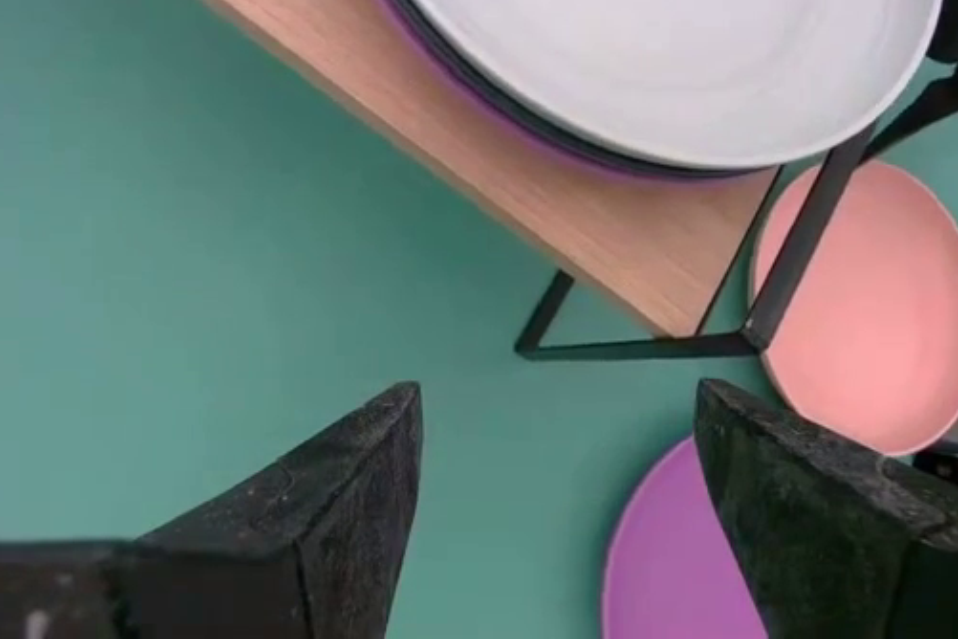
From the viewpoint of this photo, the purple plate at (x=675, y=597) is 34.4 cm away.
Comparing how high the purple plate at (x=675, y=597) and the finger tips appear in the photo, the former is lower.
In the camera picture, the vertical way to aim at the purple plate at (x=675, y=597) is down.
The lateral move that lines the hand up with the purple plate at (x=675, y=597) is 8.0 cm to the right.
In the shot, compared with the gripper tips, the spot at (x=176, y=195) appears higher.
